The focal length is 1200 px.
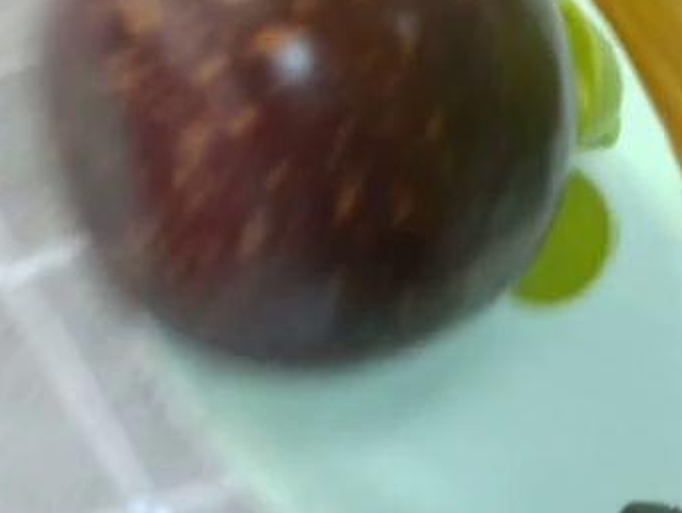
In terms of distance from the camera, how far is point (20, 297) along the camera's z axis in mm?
192

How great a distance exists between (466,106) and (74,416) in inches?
4.11

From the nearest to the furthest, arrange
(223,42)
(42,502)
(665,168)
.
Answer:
(223,42) < (665,168) < (42,502)

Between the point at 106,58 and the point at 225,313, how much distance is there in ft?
0.09

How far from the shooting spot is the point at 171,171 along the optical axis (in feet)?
0.40

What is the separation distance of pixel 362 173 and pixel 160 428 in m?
0.09

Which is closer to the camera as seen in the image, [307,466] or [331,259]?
[331,259]

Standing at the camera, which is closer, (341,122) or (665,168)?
(341,122)

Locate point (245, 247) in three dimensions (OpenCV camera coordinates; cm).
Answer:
(-1.0, -0.1, 12.3)

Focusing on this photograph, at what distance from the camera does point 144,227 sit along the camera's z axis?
0.13 m

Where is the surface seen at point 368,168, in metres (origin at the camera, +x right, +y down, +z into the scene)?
(0.003, -0.009, 0.120)

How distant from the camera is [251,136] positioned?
4.67 inches

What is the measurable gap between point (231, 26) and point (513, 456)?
99 mm

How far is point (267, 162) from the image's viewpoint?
119 mm

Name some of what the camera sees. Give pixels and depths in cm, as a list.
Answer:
- dark red-purple fruit [311, 102]: 11.8 cm

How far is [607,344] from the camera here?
18.4 centimetres

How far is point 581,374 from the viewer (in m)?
0.19

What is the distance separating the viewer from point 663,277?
179 millimetres
